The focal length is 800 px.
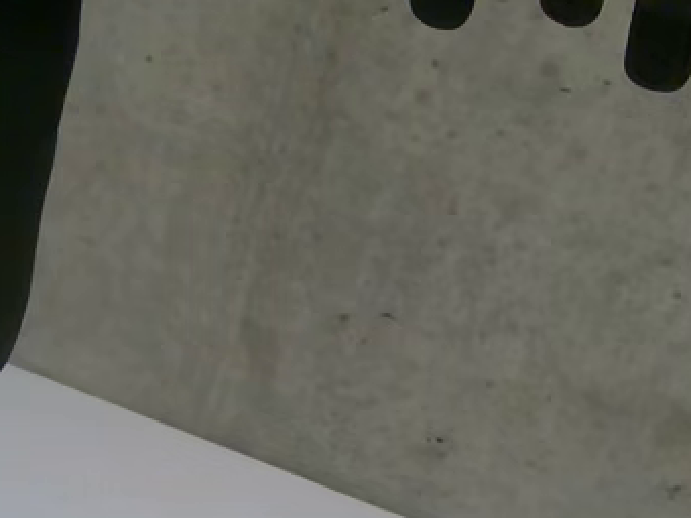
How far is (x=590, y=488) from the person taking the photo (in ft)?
2.153

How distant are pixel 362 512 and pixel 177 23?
45.7 centimetres

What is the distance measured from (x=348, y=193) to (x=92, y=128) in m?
0.248

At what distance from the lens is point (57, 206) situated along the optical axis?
77.5cm

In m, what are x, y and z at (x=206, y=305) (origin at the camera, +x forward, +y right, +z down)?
(0.742, -0.125, 0.043)

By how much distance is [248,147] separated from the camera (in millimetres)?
717

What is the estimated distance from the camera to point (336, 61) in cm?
68.9

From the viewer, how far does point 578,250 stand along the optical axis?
0.644 meters

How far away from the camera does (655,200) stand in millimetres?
624

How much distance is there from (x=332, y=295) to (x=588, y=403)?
0.238 metres

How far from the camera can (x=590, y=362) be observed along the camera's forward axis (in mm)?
648

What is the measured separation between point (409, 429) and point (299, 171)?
0.803ft

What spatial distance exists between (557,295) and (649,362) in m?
0.092

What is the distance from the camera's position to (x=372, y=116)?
2.246ft

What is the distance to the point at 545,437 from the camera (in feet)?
2.178

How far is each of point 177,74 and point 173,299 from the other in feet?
0.661

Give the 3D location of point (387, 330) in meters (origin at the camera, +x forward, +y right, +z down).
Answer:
(0.696, 0.037, 0.062)

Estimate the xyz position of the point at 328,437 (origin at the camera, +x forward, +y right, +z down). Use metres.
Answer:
(0.720, -0.015, 0.162)
